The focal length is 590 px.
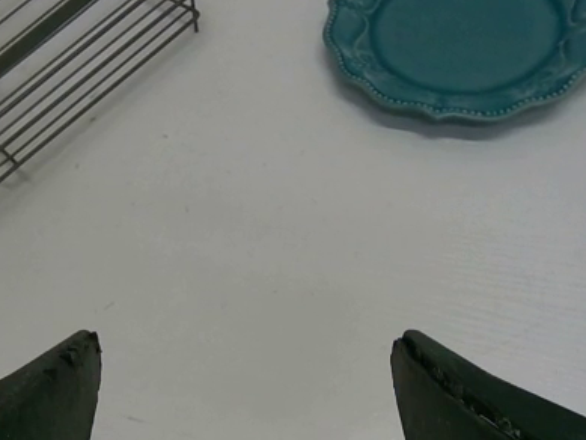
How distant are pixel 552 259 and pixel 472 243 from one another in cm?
4.5

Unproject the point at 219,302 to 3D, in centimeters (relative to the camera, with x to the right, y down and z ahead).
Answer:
(-4.7, 5.2, 37.0)

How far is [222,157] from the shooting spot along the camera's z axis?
1.414 ft

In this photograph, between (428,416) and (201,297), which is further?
(201,297)

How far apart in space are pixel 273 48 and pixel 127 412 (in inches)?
11.79

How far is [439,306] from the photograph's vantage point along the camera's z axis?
348mm

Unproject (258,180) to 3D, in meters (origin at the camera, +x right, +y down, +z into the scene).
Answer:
(-0.025, -0.028, 0.415)

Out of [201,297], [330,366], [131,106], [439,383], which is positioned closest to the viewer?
[439,383]

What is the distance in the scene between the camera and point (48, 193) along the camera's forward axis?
17.22 inches

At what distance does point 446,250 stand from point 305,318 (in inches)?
3.76

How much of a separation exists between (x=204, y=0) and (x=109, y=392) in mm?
350

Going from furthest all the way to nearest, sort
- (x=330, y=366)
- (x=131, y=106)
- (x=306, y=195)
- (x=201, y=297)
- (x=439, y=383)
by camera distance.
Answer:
(x=131, y=106) → (x=306, y=195) → (x=201, y=297) → (x=330, y=366) → (x=439, y=383)

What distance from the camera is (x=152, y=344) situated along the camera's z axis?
36.0 cm

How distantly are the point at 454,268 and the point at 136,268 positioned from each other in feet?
0.67

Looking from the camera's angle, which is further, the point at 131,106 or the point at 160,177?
the point at 131,106

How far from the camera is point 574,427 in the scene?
0.09 m

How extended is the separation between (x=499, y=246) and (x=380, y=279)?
0.241 ft

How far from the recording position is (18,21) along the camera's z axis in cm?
55.2

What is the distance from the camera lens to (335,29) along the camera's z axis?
45.2 centimetres

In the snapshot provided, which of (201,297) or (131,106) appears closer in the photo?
(201,297)

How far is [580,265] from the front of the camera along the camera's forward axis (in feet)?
1.15

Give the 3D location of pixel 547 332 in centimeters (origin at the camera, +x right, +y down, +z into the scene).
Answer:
(13.9, 6.2, 33.1)

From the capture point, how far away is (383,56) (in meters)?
0.45
